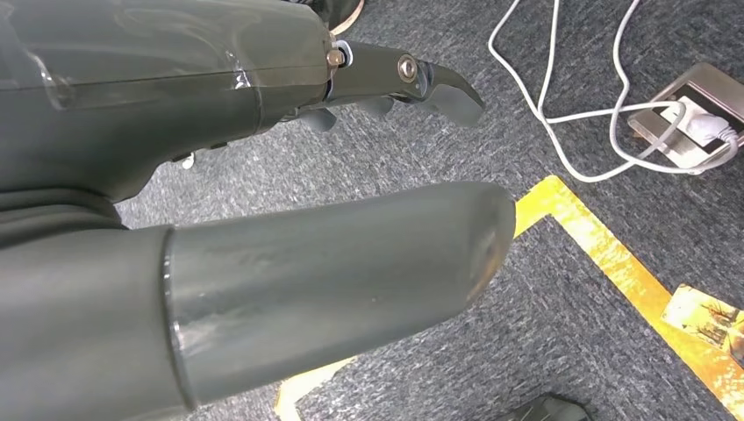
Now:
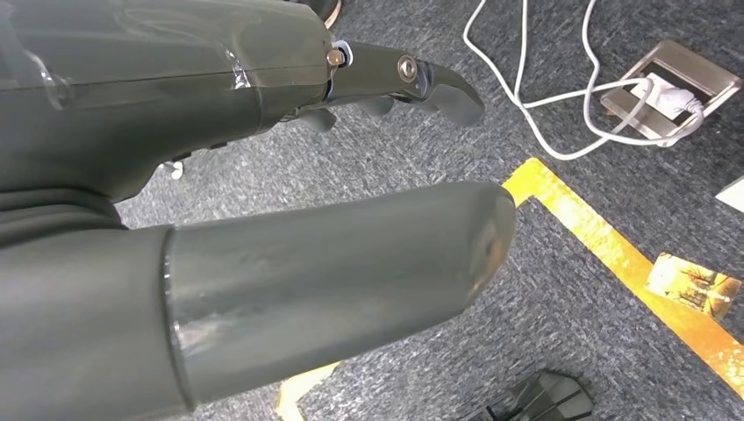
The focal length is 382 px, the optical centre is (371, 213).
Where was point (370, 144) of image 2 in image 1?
[385, 148]
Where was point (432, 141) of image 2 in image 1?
[448, 150]
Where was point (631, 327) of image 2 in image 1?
[644, 358]
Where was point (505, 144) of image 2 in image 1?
[525, 159]
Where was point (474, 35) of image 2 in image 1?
[499, 44]
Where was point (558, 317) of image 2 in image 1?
[568, 341]
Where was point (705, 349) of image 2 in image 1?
[721, 387]
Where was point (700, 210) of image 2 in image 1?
[726, 244]
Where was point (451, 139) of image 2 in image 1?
[469, 149]
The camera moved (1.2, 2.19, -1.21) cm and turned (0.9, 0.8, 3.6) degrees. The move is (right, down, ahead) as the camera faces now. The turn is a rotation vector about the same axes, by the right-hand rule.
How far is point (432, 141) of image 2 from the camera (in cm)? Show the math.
Match in image 1: (448, 150)
Lens distortion: small
Without the rotation = (448, 150) rotated by (-0.9, -0.8, -3.6) degrees = (438, 152)
Shift in y = 152 - 141 = 11 px
Pixels from centre = 152 - 213 = -61 px
Depth = (focal length × move down - pixels from centre × move ahead) / shift = (382 × 2.19 - (-61) × (-1.21)) / 11 = (836.58 - 73.81) / 11 = 762.77 / 11 = 69.3 cm
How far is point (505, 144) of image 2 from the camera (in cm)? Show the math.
Match in image 1: (525, 159)
Lens distortion: small
Without the rotation = (525, 159) rotated by (-0.9, -0.8, -3.6) degrees = (515, 156)
Shift in y = 156 - 144 = 12 px
Pixels from centre = 156 - 213 = -57 px
Depth = (focal length × move down - pixels from centre × move ahead) / shift = (382 × 2.19 - (-57) × (-1.21)) / 12 = (836.58 - 68.97) / 12 = 767.61 / 12 = 64.0 cm
